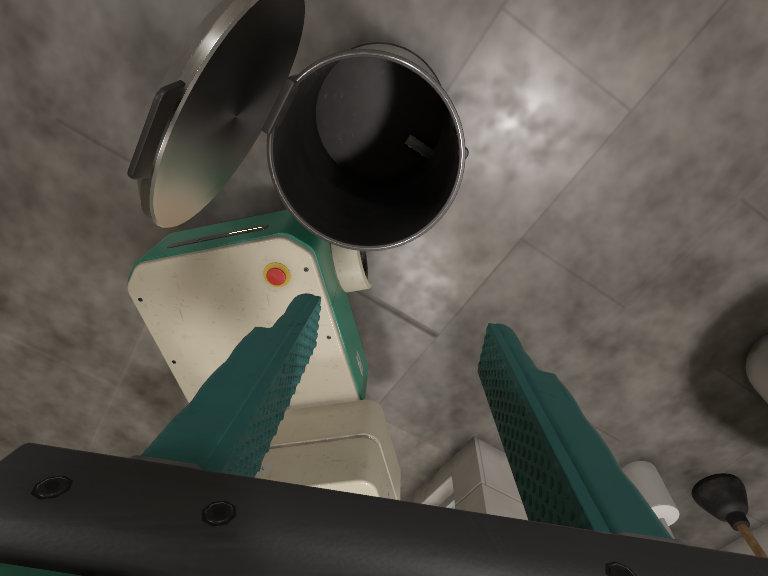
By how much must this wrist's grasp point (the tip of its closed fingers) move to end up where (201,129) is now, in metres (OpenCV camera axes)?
(-0.155, -0.149, 0.171)

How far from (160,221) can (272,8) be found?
201 mm

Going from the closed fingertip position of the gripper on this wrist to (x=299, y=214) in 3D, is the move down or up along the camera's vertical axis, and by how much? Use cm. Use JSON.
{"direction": "up", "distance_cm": 11.9}

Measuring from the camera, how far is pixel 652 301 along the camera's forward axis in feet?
3.44

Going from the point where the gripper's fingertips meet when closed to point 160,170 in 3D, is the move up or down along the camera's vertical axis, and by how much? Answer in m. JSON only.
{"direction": "up", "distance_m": 0.109}

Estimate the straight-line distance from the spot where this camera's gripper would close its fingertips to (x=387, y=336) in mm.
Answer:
925

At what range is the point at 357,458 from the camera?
31.62 inches

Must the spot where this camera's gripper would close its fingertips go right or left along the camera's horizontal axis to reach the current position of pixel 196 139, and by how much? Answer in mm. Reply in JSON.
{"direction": "left", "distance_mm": 161}

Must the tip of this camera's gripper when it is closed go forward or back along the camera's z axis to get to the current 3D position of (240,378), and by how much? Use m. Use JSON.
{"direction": "back", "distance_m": 0.083}

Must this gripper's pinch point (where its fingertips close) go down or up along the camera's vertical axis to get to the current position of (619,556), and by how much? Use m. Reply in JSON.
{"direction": "down", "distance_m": 0.020}

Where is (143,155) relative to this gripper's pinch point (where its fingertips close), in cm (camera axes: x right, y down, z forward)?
(-17.2, -11.1, 11.2)

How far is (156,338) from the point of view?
0.89m

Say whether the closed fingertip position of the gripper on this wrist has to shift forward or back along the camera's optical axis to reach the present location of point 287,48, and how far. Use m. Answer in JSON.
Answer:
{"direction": "forward", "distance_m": 0.258}

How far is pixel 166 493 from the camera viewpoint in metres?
0.07

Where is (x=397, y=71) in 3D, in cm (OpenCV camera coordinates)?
(2.4, -38.1, 82.0)

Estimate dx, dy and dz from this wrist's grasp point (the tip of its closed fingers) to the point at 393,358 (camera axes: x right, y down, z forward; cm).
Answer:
(1.6, 15.5, 95.1)

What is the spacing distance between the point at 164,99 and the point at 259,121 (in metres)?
0.23

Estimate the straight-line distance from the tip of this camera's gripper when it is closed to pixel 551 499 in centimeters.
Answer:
10.6

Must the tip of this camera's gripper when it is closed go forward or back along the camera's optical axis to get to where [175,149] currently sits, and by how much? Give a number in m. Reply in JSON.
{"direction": "forward", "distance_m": 0.146}
